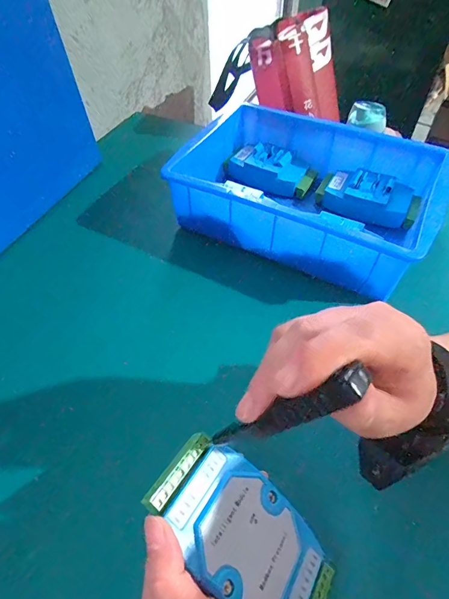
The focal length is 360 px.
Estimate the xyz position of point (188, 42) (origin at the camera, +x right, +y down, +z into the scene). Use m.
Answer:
(-0.082, -0.586, 0.816)

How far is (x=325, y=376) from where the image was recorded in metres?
0.142

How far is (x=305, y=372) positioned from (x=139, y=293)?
0.355 metres

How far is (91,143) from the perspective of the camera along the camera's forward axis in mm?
523

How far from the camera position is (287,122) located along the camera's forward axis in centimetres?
48.5

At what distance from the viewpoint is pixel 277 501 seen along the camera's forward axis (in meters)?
0.230

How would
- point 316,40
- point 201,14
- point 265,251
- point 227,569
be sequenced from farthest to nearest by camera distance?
1. point 201,14
2. point 316,40
3. point 265,251
4. point 227,569

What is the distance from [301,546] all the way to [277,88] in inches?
21.88

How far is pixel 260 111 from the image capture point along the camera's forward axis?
19.68 inches

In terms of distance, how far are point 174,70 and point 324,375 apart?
855 millimetres

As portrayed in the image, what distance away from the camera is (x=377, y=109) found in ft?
2.064

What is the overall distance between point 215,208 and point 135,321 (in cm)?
17.9

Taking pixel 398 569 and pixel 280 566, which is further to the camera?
pixel 398 569

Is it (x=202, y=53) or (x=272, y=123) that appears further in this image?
(x=202, y=53)

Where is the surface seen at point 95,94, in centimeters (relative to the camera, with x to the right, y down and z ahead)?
(-22.1, -35.2, 61.4)

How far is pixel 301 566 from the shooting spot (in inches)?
8.69

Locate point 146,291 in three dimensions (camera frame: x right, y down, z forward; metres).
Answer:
(-0.102, -0.011, 0.466)

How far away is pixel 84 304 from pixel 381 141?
42.5 cm

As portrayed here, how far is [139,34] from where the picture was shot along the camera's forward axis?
0.672 m

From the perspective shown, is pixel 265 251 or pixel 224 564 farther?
pixel 265 251

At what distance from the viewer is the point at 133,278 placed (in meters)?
0.465

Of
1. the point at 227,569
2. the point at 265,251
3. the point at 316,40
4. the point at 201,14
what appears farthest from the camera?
the point at 201,14

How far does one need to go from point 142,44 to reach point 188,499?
781 millimetres
